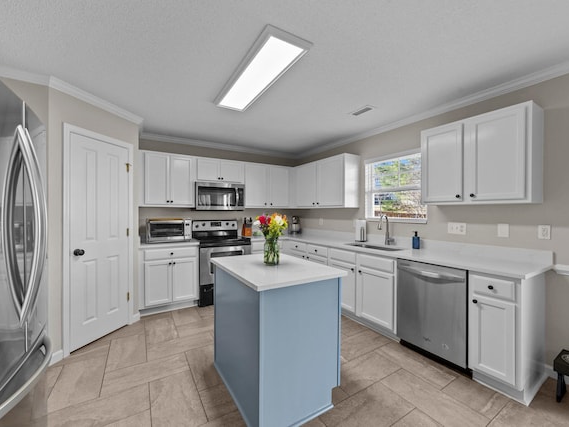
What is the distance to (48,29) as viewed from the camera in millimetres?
1777

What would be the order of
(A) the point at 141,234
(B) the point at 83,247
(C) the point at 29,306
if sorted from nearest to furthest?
1. (C) the point at 29,306
2. (B) the point at 83,247
3. (A) the point at 141,234

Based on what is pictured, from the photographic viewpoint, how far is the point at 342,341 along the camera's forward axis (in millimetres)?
2854

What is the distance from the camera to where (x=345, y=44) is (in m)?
1.90

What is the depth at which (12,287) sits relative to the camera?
95cm

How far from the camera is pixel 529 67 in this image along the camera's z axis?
2.19 m

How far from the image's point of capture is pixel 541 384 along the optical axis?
84.1 inches

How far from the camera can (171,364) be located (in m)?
2.44

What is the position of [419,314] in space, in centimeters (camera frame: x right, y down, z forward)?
(129, 96, 255)

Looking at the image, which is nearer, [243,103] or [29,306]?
[29,306]

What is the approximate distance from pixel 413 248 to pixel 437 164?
3.38ft

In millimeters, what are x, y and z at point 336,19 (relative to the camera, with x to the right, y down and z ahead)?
(322, -1199, 1657)

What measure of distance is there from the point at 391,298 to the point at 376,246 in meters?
0.89

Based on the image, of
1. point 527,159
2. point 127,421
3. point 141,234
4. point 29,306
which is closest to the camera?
point 29,306

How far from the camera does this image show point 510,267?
2.11 m

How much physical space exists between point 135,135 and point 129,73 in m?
1.21

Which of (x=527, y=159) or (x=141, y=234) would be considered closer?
(x=527, y=159)

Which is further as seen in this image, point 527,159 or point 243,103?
point 243,103

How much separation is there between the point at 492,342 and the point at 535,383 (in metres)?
0.49

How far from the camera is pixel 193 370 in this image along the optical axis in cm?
234

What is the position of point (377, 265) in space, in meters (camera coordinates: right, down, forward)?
(1.03, 0.58, 2.97)

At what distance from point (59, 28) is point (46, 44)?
28 centimetres

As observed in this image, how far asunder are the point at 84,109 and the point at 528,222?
435 centimetres
